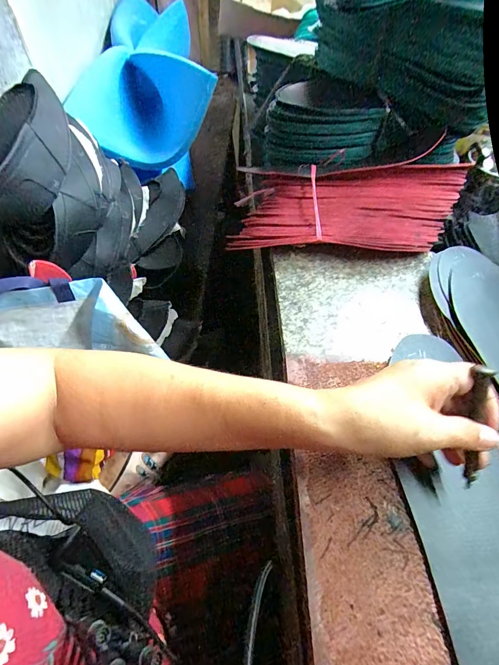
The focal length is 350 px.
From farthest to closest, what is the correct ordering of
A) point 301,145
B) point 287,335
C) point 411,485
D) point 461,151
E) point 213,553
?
1. point 461,151
2. point 301,145
3. point 213,553
4. point 287,335
5. point 411,485

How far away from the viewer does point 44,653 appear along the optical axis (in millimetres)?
216

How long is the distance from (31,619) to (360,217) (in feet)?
1.579

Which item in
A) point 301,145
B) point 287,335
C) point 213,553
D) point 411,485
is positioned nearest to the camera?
point 411,485

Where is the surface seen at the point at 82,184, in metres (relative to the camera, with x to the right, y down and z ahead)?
(-0.282, -0.251, 0.588)

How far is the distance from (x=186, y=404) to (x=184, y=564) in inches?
10.95

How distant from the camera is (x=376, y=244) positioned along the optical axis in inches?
17.01

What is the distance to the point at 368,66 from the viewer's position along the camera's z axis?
0.423m

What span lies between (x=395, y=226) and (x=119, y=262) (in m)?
0.516

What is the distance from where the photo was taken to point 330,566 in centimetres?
24.5

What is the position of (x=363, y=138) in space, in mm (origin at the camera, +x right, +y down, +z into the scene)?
(156, -266, 476)

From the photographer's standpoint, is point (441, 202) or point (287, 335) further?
point (441, 202)

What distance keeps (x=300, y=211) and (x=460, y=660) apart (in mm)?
426

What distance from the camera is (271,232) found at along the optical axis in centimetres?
42.5

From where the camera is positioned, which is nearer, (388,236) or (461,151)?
(388,236)

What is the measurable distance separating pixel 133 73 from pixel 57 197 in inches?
32.39

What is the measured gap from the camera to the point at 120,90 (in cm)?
117.5

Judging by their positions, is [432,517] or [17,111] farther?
[17,111]

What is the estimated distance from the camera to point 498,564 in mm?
248

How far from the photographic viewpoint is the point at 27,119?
20.36 inches

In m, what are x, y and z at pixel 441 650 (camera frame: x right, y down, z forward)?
(0.122, 0.203, 0.221)

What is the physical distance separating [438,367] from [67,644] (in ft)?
1.023

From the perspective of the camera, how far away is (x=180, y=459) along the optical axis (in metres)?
0.530
